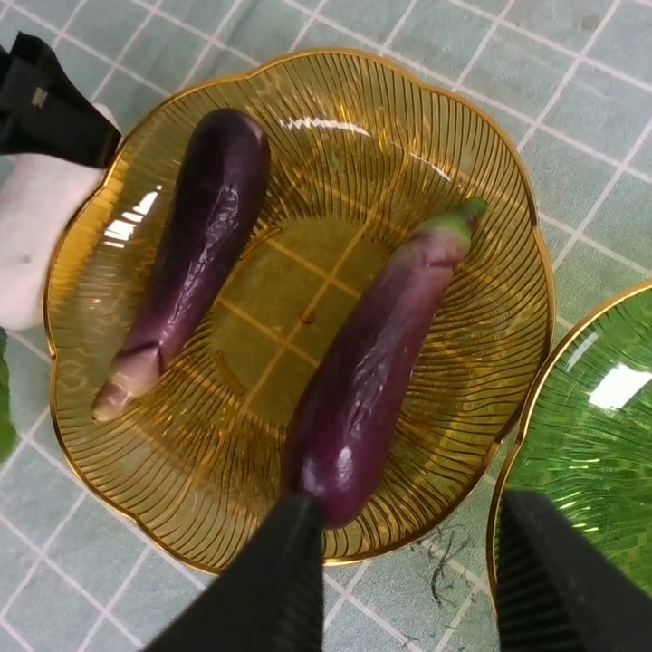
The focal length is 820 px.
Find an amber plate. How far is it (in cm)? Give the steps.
Location: (388, 150)
Edges: (153, 539), (444, 90)
Apparent size = √((444 − 153)² + (539 − 90)²) = 535 px
True size ≈ 24.4 cm
Depth = focal length × true size ÷ apparent size = 820 × 24.4 ÷ 535 = 37.4 cm
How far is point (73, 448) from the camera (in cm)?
39.2
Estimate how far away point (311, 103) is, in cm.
41.3
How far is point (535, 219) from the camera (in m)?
0.356
